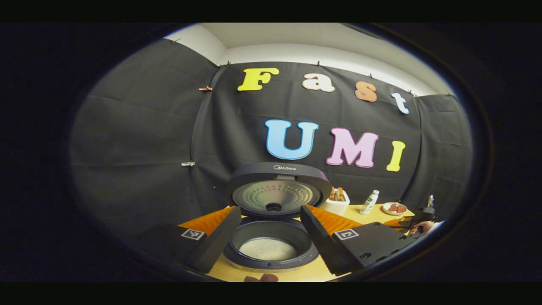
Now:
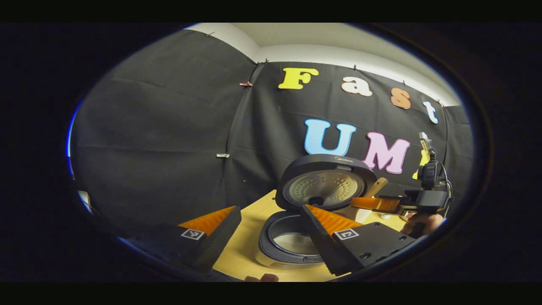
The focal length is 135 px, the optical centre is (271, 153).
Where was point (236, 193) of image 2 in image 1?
[209, 200]
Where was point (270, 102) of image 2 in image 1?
[230, 106]
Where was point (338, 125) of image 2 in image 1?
[299, 124]
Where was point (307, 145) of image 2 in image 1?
[269, 147]
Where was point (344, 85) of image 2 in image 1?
[305, 83]
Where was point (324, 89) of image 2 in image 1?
[285, 88]
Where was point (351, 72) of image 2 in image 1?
[314, 68]
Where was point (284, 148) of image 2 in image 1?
[246, 152]
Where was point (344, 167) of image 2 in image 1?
[285, 177]
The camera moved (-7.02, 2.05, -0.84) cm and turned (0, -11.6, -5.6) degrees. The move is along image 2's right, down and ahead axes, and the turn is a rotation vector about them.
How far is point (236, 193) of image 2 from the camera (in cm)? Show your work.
Same point in image 1: (209, 200)
Lens distortion: too large to triangulate
Depth by eye ≈ 107.7 cm
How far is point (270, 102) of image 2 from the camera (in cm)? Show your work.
Same point in image 1: (230, 106)
Lens distortion: too large to triangulate
Depth by eye ≈ 92.8 cm
